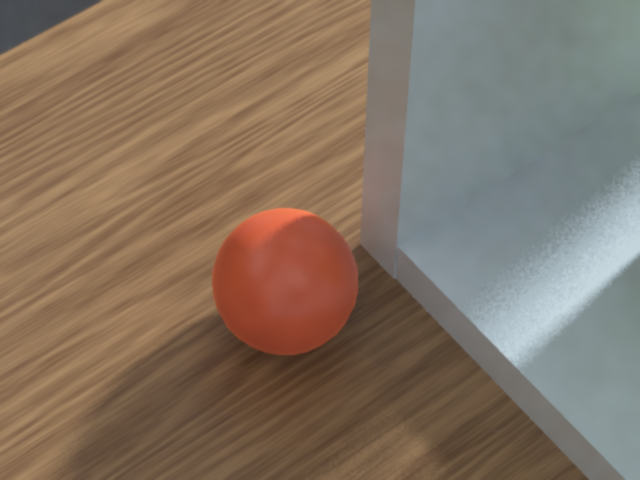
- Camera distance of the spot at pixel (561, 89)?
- 46.7 centimetres
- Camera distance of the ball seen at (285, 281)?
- 43.6 centimetres
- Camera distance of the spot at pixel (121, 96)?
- 52.0 centimetres
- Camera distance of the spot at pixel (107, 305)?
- 47.5 centimetres
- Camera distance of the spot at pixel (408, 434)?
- 45.1 centimetres
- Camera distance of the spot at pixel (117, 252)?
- 48.5 centimetres
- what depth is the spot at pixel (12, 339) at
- 46.8 centimetres
